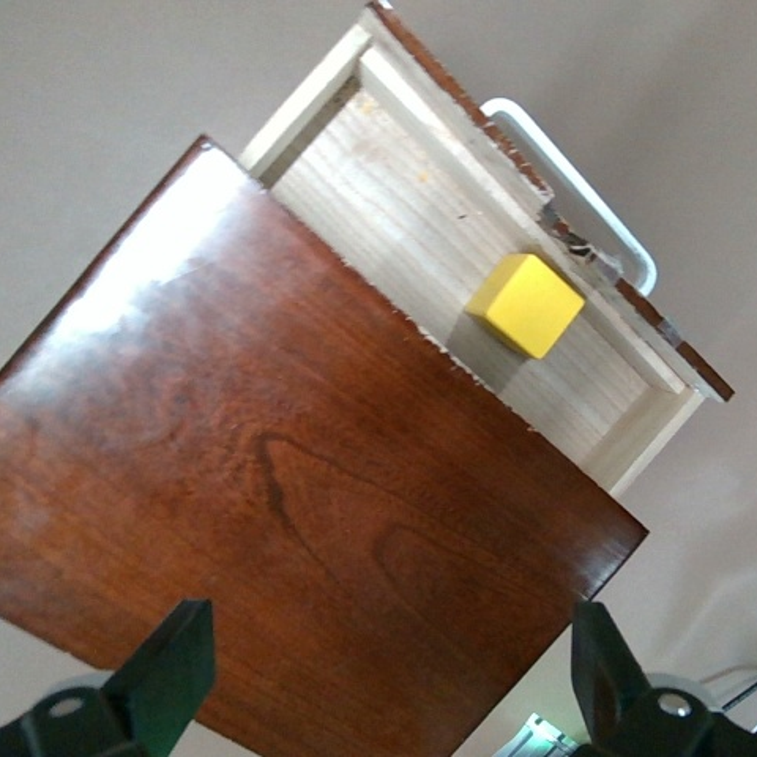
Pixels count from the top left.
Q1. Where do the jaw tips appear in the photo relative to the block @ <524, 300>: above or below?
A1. below

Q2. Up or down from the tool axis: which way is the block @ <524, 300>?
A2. up

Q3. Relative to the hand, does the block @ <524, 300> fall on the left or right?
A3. right

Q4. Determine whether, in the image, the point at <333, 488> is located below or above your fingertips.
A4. above

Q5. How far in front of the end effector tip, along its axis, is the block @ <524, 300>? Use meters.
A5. 0.225

